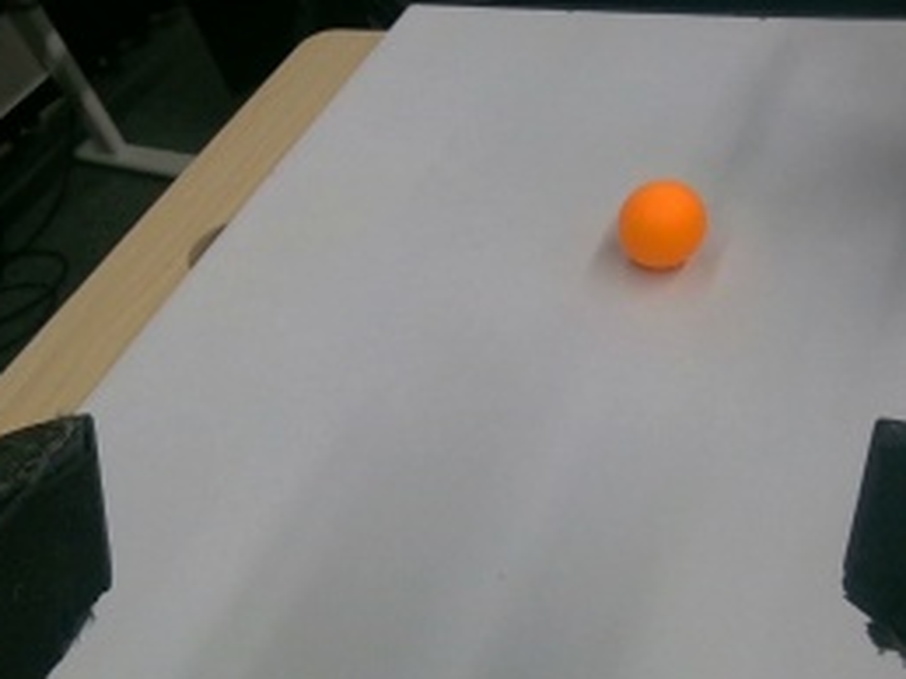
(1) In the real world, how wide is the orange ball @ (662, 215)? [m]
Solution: around 0.037 meters
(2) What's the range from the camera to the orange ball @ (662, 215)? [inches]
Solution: around 13.4 inches
